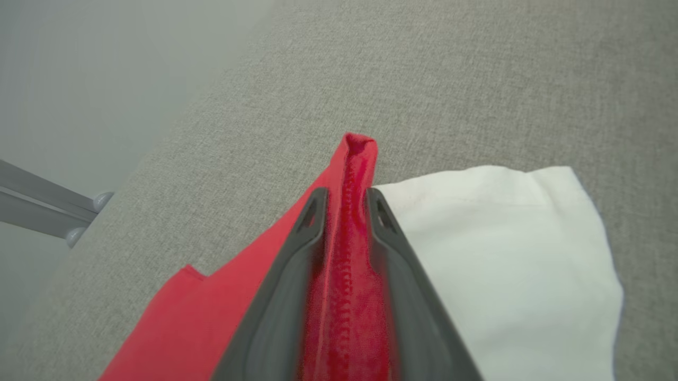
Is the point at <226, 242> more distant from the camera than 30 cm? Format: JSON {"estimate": false}
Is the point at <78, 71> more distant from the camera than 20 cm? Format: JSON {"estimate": true}
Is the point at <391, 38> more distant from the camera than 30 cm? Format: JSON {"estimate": false}
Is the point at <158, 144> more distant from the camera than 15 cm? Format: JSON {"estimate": true}
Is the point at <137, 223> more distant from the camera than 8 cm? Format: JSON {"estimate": true}
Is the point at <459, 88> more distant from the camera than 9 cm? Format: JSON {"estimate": true}
